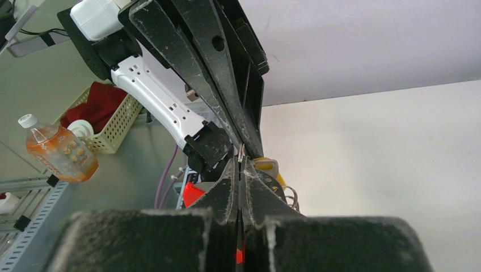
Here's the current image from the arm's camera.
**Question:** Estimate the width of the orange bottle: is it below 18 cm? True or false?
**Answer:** True

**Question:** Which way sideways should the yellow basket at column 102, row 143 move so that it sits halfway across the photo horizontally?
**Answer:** Right

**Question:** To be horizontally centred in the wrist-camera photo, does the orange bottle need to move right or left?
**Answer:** Right

